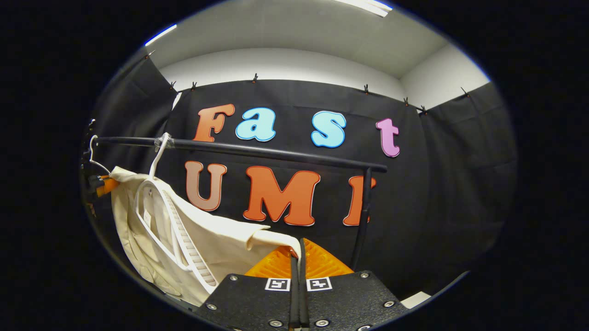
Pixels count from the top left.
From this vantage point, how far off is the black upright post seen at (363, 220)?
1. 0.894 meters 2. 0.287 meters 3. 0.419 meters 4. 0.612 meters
2. 0.287 meters
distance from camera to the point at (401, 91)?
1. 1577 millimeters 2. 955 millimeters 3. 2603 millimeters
1. 1577 millimeters
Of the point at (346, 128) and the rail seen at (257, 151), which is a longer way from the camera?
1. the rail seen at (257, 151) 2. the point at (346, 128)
2. the point at (346, 128)
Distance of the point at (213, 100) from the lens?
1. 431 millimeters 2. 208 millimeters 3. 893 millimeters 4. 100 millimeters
3. 893 millimeters
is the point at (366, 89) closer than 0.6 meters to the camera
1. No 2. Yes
1. No
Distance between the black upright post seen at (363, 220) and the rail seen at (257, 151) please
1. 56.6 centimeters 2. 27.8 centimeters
2. 27.8 centimeters
